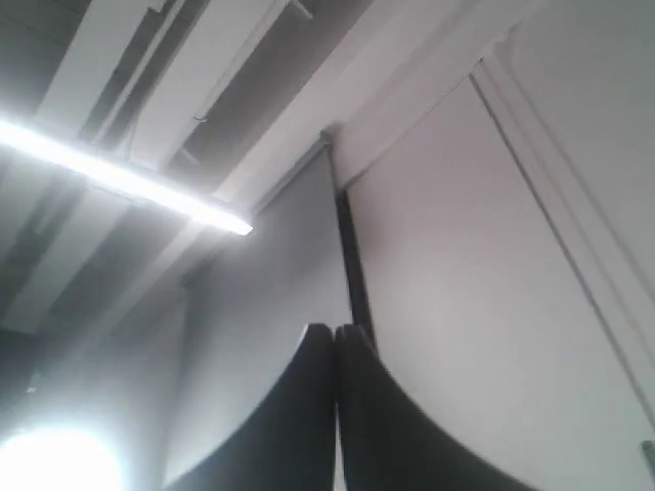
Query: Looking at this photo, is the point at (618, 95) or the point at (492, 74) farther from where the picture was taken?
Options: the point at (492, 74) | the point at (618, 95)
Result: the point at (492, 74)
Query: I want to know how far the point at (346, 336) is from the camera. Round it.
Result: 0.1 m
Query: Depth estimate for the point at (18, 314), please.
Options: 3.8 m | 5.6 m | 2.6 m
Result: 3.8 m
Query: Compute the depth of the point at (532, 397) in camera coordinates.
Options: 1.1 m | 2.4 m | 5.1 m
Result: 1.1 m
